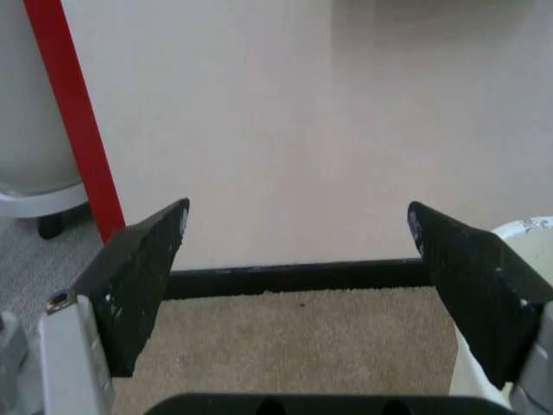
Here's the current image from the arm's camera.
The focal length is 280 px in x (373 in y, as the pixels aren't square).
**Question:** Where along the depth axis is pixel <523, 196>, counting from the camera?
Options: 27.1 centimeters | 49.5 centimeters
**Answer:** 49.5 centimeters

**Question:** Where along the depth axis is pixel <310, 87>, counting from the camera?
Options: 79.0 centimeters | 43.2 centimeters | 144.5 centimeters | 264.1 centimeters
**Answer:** 43.2 centimeters

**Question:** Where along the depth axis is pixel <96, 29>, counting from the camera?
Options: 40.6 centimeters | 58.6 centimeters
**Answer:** 40.6 centimeters

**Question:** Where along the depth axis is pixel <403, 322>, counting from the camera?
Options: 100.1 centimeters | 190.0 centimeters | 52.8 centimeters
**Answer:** 52.8 centimeters

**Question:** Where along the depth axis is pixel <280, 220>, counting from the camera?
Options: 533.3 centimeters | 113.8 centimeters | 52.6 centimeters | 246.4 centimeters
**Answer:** 52.6 centimeters

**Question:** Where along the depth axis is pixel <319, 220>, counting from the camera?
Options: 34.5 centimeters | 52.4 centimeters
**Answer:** 52.4 centimeters

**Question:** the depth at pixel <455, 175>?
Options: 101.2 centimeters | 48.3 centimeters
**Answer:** 48.3 centimeters

